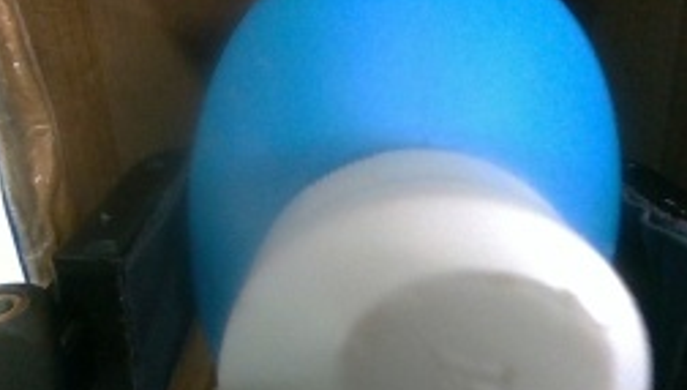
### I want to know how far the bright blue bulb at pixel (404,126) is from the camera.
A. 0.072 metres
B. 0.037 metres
A

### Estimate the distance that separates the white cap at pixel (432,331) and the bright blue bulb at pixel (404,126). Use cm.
2.9 centimetres

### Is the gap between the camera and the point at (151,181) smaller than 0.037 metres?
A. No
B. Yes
A

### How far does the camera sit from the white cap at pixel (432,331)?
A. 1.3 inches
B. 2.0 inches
B

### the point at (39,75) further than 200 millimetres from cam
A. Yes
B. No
B

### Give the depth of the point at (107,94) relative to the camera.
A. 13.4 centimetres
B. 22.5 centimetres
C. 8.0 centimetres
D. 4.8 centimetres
C

